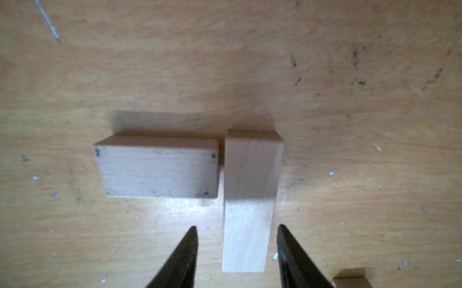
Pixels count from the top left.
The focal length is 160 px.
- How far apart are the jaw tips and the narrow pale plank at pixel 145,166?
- 0.062 metres.
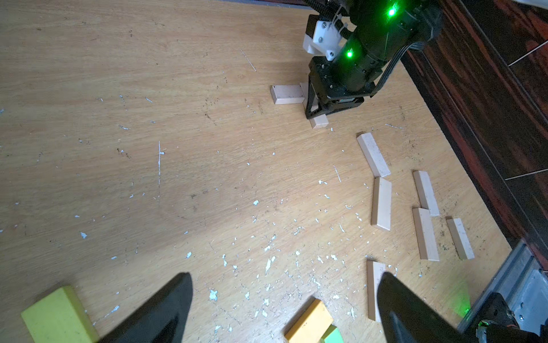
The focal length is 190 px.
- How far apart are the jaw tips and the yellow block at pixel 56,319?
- 0.225 metres.
